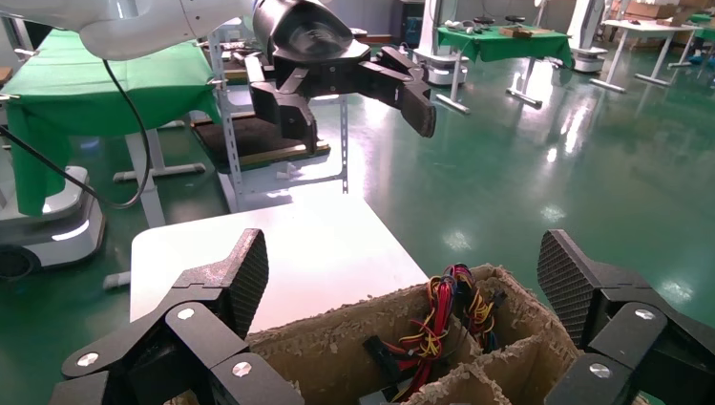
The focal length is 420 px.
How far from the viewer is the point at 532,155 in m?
3.20

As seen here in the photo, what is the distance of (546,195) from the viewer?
2.67 meters

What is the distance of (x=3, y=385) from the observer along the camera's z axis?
4.602ft

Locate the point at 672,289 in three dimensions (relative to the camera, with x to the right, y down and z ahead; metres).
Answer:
(1.550, 0.430, 1.952)

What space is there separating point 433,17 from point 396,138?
6.570 feet

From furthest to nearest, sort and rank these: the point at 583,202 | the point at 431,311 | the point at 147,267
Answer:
the point at 583,202
the point at 147,267
the point at 431,311

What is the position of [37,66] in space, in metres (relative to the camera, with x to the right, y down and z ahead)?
(-1.108, -0.471, 1.497)

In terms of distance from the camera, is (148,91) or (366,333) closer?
(366,333)

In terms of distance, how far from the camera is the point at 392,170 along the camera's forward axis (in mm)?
2889

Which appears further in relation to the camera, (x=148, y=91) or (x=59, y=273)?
(x=59, y=273)

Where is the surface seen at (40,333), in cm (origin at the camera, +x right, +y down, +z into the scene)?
(-118.2, 49.2, 157.8)

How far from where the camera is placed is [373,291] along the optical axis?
874 millimetres

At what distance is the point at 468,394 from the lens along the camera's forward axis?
1.384 feet

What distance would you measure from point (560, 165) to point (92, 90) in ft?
9.61

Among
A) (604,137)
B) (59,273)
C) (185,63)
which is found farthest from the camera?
(604,137)

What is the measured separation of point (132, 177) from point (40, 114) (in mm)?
1345

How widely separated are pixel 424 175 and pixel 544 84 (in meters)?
3.00

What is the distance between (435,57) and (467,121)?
1.20 metres

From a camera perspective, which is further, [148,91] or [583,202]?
[583,202]

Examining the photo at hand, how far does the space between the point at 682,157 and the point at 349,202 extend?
346.8 cm

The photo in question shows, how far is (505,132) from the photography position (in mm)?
3574

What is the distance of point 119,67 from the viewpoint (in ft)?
4.98

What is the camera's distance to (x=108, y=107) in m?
1.31
